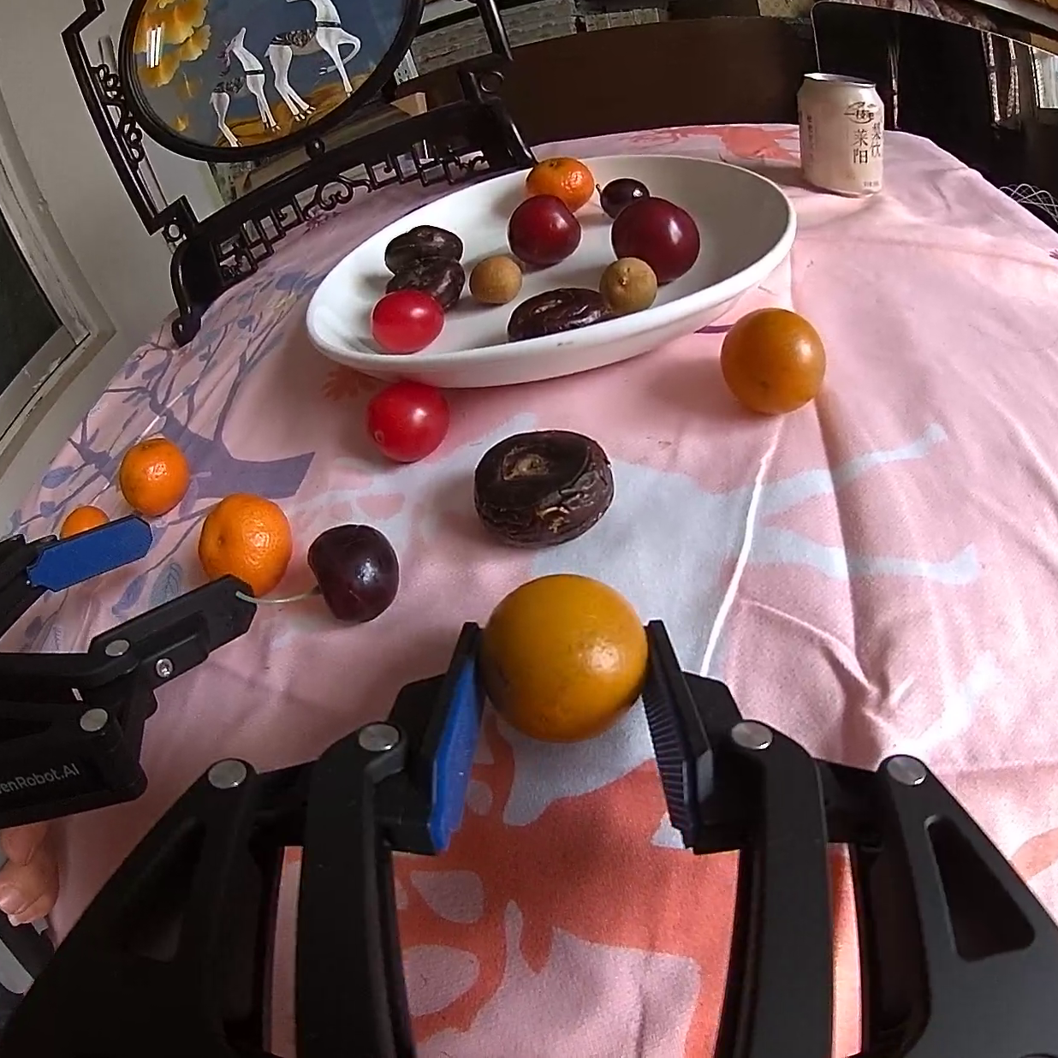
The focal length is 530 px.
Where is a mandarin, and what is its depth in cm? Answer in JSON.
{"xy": [245, 542], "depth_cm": 15.9}
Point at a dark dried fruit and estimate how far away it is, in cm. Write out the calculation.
Pixel: (543, 486)
Edges: (474, 495), (614, 483)
Span in the image = sqrt((614 - 474)**2 + (495 - 483)**2) = 141 px
True span ~ 4.1 cm
Distance = focal length * true span / span in the image = 530 * 4.1 / 141 = 15.4 cm
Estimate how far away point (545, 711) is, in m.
0.098
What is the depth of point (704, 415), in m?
0.180
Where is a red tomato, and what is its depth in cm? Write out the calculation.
Pixel: (407, 421)
Edges: (375, 442), (442, 397)
Span in the image = sqrt((442 - 375)**2 + (442 - 397)**2) = 81 px
True span ~ 3.0 cm
Distance = focal length * true span / span in the image = 530 * 3.0 / 81 = 19.6 cm
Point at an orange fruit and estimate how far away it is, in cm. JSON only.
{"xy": [565, 656], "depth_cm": 9.9}
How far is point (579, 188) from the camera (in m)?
0.298
